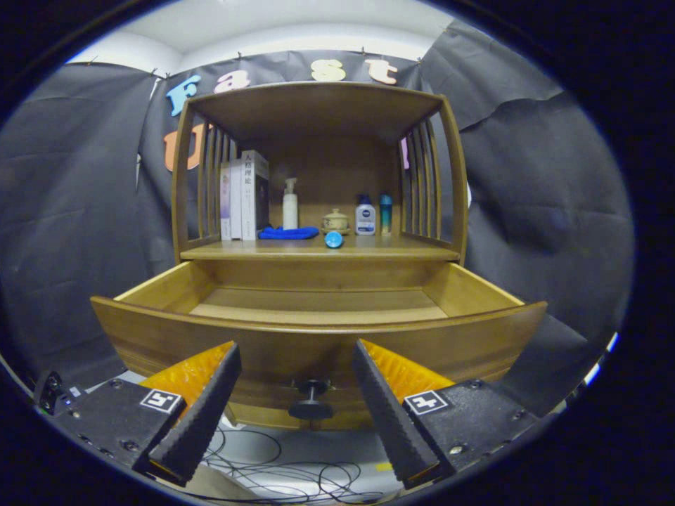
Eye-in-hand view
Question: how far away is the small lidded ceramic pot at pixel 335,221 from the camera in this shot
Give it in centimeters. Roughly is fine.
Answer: approximately 63 cm

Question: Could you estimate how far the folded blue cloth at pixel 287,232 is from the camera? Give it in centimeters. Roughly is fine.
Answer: approximately 55 cm

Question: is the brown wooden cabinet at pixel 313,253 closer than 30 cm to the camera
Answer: no

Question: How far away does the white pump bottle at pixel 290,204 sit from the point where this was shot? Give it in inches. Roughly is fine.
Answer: approximately 25 in

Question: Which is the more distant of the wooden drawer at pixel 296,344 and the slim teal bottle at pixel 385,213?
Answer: the slim teal bottle

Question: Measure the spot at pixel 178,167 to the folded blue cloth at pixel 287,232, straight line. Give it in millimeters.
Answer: approximately 317 mm

